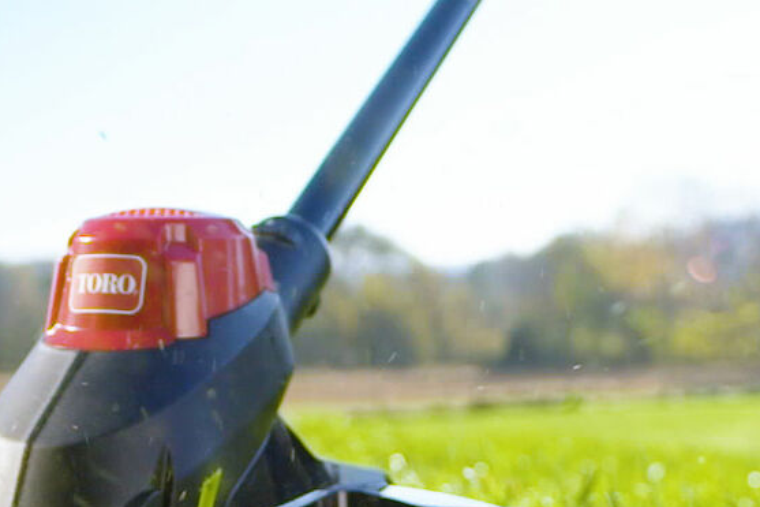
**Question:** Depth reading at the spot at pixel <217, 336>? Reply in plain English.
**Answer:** The camera depth at the spot at pixel <217, 336> is 62.8 cm.

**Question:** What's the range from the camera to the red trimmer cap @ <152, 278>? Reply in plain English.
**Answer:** The distance from the camera to the red trimmer cap @ <152, 278> is 61.6 cm.

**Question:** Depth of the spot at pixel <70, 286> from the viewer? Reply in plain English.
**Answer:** From the viewpoint of this photo, the spot at pixel <70, 286> is 62.8 cm away.

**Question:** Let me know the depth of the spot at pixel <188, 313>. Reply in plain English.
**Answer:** The camera's distance to the spot at pixel <188, 313> comes out to 62.2 cm.

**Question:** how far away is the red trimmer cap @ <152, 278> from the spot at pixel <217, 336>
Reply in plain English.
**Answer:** The distance of the spot at pixel <217, 336> from the red trimmer cap @ <152, 278> is about 3.2 cm.

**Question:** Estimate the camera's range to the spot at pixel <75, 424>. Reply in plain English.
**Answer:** Relative to the camera, the spot at pixel <75, 424> sits at a depth of 59.6 cm.

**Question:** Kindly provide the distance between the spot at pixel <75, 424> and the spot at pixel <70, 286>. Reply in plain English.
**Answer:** A string stretched from the spot at pixel <75, 424> to the spot at pixel <70, 286> would measure 6.0 cm.

